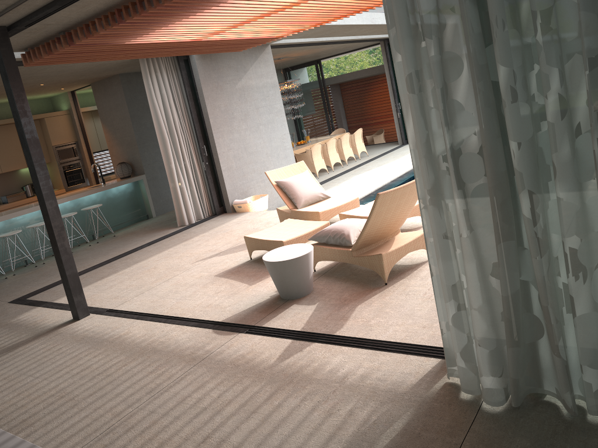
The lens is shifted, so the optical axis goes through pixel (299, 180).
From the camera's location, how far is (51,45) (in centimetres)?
570

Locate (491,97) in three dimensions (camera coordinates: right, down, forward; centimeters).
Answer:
(84, -37, 226)

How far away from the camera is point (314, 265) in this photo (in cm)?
518

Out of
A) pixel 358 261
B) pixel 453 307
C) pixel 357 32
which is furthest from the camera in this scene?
pixel 357 32

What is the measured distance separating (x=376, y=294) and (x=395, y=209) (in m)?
0.77

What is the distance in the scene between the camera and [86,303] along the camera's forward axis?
530cm

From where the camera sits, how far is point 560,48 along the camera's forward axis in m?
2.10

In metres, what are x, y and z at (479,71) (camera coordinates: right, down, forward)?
(0.79, -0.48, 2.25)

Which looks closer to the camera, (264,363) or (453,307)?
(453,307)

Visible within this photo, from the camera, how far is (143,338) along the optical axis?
4.40 metres

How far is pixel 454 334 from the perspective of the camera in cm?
266

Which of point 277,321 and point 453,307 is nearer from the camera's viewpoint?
point 453,307

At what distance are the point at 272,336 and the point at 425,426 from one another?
1.62 m

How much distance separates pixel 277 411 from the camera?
293cm

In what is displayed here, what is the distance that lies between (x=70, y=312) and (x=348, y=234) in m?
3.12

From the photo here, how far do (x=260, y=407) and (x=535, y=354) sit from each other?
60.4 inches

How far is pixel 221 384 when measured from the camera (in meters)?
3.36

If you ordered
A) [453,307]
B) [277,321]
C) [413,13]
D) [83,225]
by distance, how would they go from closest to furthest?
[413,13]
[453,307]
[277,321]
[83,225]

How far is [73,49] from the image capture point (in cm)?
576

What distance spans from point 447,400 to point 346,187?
27.6 ft

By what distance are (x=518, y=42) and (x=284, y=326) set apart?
2777 millimetres

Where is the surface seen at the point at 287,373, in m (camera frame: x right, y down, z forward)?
(-0.08, 1.24, 3.32)
